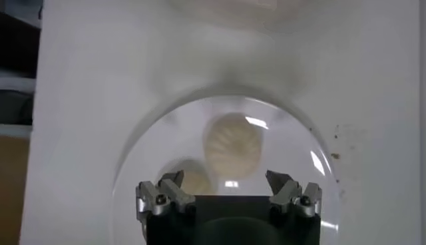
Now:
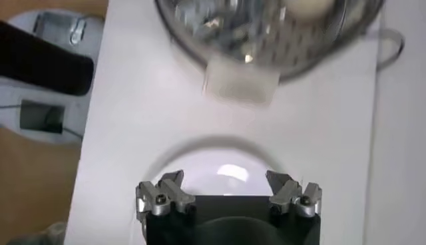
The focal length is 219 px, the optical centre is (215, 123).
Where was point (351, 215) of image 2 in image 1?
[406, 178]
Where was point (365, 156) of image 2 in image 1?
[417, 98]
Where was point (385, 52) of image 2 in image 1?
out of view
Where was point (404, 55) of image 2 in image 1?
out of view
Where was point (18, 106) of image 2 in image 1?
out of view
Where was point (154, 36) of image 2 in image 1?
out of view
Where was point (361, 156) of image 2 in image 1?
[411, 99]
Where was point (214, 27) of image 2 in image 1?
out of view
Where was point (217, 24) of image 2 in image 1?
out of view
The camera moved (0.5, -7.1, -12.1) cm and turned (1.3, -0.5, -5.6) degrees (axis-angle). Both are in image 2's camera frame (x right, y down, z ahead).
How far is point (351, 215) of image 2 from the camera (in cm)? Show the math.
In image 1: (406, 178)
Lens distortion: small
Without the rotation = (406, 178) rotated by (-1.3, 0.5, 5.6) degrees = (404, 203)
Disparity in x = 404 − 351 = 53 px
Pixels from centre = 404 − 215 = 189 px
Depth = (focal length × move right − pixels from centre × move ahead) / disparity = (219 × 0.5 − 189 × (-12.1)) / 53 = (109.5 − (-2286.9)) / 53 = 2396.4 / 53 = 45.2 cm
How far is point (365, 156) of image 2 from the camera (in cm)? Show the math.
In image 1: (417, 98)
Lens distortion: small
Without the rotation = (417, 98) rotated by (-1.3, 0.5, 5.6) degrees = (422, 123)
Disparity in x = 422 − 365 = 57 px
Pixels from centre = 422 − 215 = 207 px
Depth = (focal length × move right − pixels from centre × move ahead) / disparity = (219 × 0.5 − 207 × (-12.1)) / 57 = (109.5 − (-2504.7)) / 57 = 2614.2 / 57 = 45.9 cm
